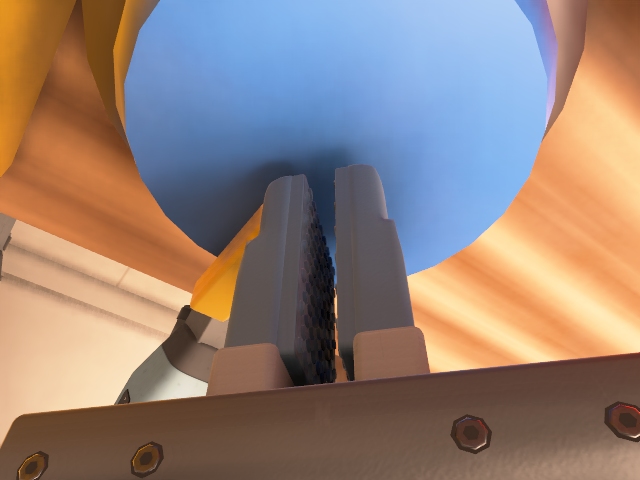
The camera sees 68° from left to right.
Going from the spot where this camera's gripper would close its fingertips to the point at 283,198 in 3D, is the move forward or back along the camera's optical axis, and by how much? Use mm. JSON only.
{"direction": "back", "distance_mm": 19}

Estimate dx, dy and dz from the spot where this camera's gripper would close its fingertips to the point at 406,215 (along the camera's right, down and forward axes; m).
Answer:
(0.022, -0.003, 0.012)

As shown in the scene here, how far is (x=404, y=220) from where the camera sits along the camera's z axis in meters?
0.14

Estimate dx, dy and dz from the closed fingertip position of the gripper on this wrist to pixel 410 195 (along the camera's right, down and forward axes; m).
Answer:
(0.022, -0.009, 0.007)

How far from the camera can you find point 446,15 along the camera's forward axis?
104 mm

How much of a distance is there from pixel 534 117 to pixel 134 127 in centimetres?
10.2

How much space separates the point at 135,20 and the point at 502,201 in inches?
4.23

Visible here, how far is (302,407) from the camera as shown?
66 mm

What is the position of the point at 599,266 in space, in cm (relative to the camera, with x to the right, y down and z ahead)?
(14.3, 1.4, 24.4)

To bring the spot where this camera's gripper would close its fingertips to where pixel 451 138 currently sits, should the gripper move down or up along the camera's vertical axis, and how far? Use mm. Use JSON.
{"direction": "up", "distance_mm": 23}

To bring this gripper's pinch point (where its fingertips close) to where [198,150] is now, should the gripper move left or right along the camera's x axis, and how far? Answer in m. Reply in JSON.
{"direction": "left", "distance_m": 0.037}

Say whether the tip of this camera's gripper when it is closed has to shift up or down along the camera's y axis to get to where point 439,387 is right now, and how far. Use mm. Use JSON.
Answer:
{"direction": "down", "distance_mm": 24}

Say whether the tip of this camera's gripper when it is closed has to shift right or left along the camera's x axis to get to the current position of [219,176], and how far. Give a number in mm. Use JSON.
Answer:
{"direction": "left", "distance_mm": 32}

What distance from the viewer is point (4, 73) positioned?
12.8 centimetres

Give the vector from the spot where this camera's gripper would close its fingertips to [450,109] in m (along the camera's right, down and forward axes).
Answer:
(0.029, -0.029, -0.012)

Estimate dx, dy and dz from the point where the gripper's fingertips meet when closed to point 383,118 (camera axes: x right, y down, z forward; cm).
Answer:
(1.2, -2.7, -1.0)

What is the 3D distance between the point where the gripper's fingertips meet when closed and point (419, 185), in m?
0.03

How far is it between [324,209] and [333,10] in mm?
56

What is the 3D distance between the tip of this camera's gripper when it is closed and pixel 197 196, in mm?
42

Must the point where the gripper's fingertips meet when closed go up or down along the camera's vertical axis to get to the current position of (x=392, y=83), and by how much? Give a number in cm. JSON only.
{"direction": "up", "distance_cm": 3.4}
